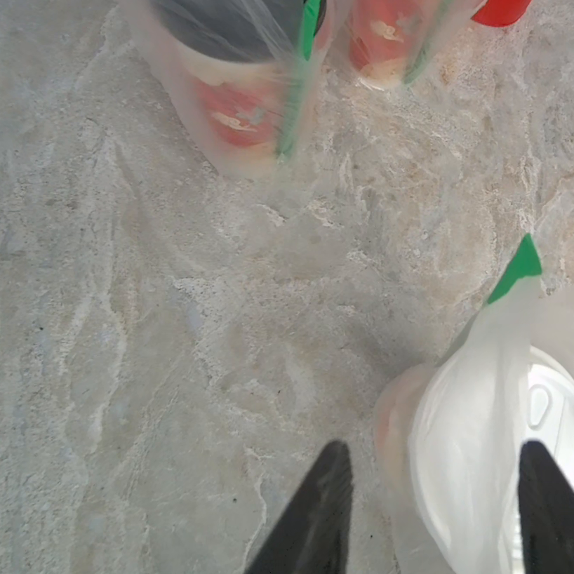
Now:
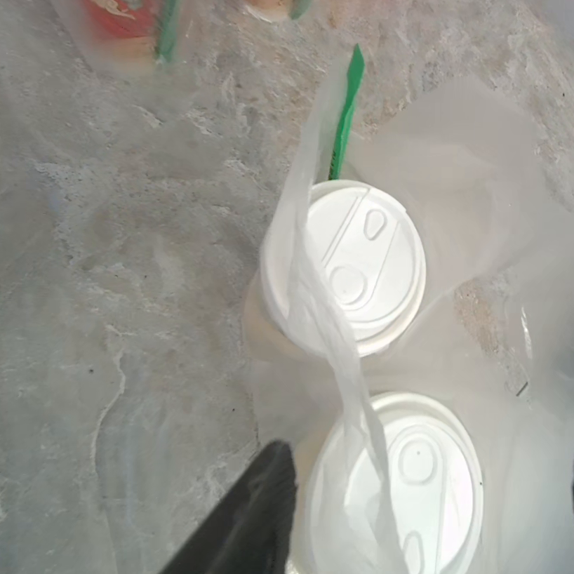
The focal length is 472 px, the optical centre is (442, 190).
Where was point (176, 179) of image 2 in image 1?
[302, 281]
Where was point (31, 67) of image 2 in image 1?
[165, 177]
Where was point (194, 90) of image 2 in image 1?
[313, 179]
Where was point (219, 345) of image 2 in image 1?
[353, 463]
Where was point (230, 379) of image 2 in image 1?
[366, 501]
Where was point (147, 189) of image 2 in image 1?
[275, 295]
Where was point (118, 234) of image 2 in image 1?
[251, 348]
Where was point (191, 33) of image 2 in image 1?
[307, 115]
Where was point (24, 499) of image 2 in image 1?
out of view
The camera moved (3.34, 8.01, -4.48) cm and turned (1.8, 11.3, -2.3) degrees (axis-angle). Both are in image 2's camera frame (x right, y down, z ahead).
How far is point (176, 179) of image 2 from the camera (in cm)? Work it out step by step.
Match in image 1: (302, 281)
Lens distortion: small, but non-square pixels can throw off triangulation
Depth by eye ≈ 38.3 cm
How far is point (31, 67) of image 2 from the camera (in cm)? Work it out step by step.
Match in image 1: (165, 177)
Lens distortion: small, but non-square pixels can throw off triangulation
Depth by eye ≈ 35.9 cm
